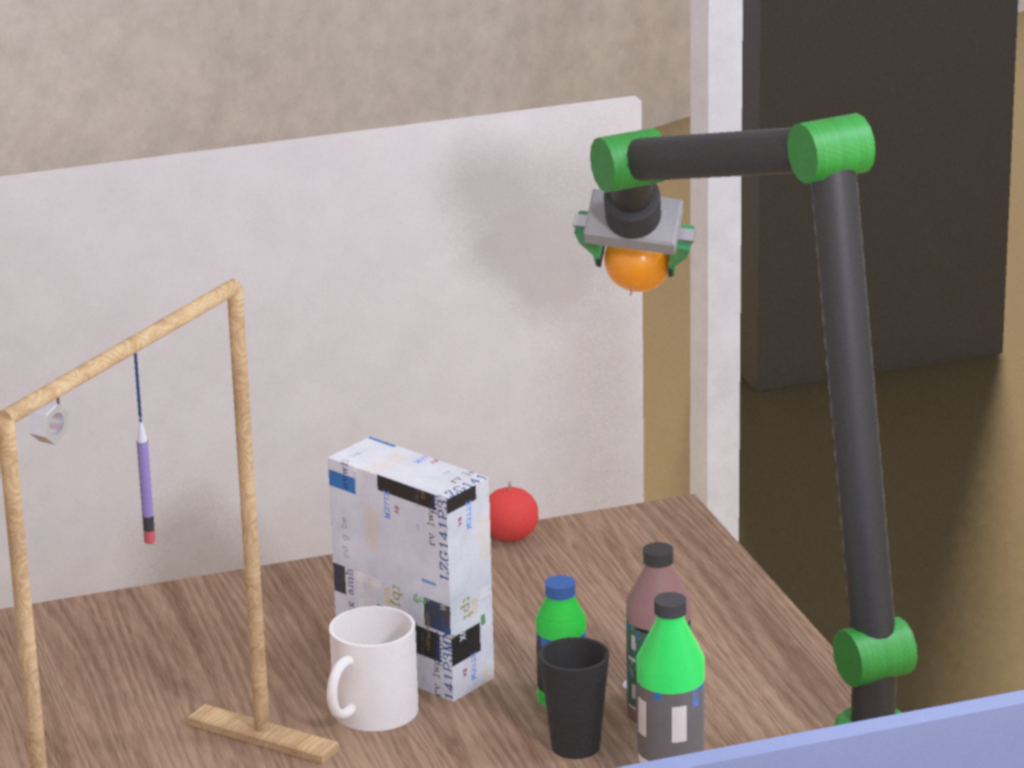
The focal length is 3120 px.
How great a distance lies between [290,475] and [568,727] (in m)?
0.716

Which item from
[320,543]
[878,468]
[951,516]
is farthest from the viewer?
[951,516]

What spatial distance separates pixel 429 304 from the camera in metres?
3.571

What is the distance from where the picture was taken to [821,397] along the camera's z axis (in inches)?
219.92

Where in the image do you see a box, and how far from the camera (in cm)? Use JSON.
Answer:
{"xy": [417, 555], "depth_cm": 308.0}

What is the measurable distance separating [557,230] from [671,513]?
14.06 inches

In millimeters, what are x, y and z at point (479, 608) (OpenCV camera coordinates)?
(-32, 224, 3111)

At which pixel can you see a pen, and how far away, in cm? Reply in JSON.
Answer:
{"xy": [145, 485], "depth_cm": 279.6}

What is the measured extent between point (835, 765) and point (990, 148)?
3154mm

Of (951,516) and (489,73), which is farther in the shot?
(489,73)

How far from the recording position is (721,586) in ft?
10.937

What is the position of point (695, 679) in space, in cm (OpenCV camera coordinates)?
(17.0, 27.3, 288.2)

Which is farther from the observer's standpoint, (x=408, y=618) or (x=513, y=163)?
(x=513, y=163)

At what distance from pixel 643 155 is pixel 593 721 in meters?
0.552

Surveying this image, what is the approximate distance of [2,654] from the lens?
323.0 cm

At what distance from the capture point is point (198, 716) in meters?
3.078

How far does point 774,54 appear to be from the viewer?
17.596 feet

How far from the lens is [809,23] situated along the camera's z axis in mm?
5362

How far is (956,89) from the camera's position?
5503 mm
